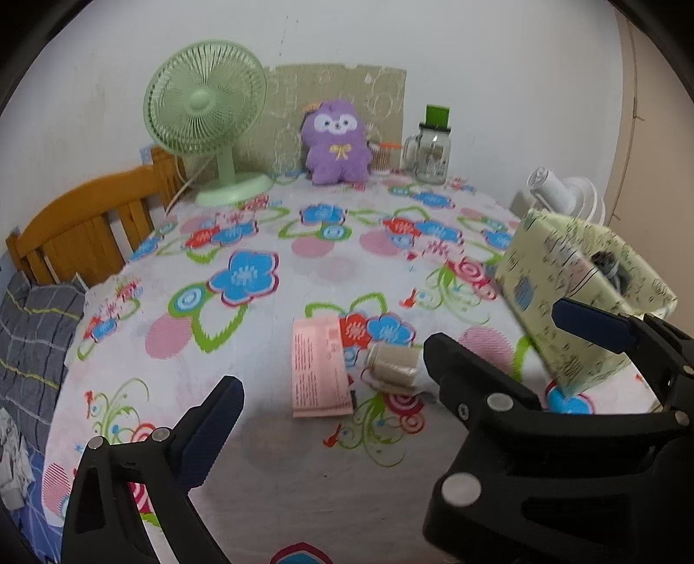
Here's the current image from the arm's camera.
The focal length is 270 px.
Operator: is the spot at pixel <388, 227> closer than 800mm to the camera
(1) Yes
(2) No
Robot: 1
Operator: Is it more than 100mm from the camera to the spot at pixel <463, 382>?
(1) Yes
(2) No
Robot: 2
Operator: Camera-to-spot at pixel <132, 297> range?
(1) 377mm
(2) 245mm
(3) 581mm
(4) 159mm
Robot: 2
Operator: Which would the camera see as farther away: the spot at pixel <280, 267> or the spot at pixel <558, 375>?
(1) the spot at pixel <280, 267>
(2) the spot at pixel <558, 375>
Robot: 1
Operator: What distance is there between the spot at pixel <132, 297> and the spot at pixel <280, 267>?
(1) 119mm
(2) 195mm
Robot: 2
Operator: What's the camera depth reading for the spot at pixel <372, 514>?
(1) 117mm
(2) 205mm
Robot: 1
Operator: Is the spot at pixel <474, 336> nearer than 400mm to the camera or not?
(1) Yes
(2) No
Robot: 1
